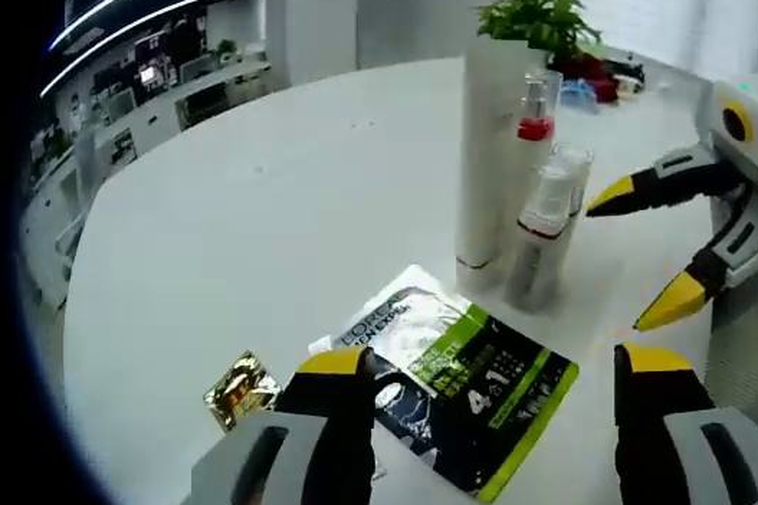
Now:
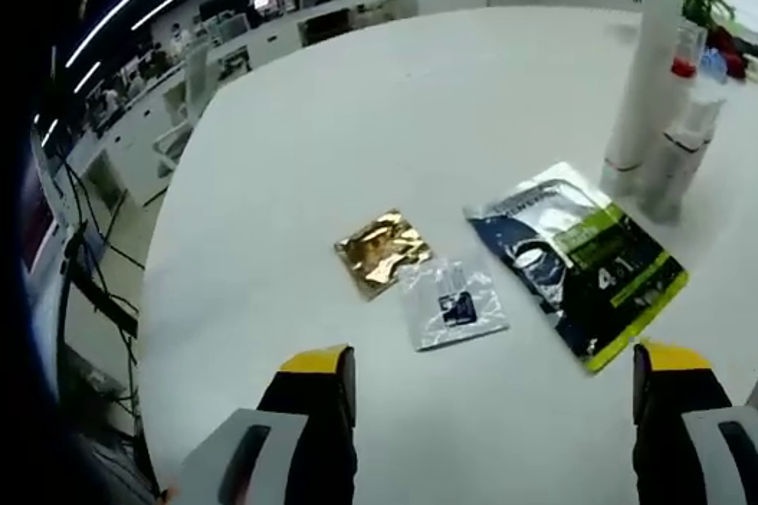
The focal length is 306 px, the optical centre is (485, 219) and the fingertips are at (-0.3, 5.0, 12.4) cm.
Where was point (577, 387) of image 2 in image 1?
out of view
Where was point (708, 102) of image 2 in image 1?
[566, 175]
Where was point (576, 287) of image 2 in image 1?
[445, 418]
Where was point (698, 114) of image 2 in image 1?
[555, 191]
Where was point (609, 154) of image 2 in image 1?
[458, 251]
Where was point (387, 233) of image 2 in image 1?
[246, 382]
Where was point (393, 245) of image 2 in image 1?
[253, 395]
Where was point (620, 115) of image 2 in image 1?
[461, 208]
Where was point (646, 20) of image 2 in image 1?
[476, 88]
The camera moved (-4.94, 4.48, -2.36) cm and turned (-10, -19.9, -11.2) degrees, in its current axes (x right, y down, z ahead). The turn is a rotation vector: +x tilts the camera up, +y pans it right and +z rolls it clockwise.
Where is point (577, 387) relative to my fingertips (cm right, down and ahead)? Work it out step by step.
Match in image 1: out of view, so can't triangulate
Estimated depth ≈ 15.8 cm
Right of the camera ≈ 5.5 cm
Down from the camera ≈ 10.2 cm
From the fingertips = (right, down, depth) - fingertips = (5.5, 10.2, 15.8) - (-0.3, 5.0, 12.4) = (5.8, 5.2, 3.4) cm
If I closed now, would that point be between the fingertips? no
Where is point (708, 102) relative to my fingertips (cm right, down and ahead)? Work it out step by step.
Match in image 1: (566, 175)
Lens distortion: too large to triangulate
Estimated depth ≈ 16.6 cm
Right of the camera ≈ 16.2 cm
Down from the camera ≈ -8.5 cm
From the fingertips = (right, down, depth) - fingertips = (16.2, -8.5, 16.6) - (-0.3, 5.0, 12.4) = (16.5, -13.5, 4.2) cm
If I closed now, would that point be between the fingertips? no
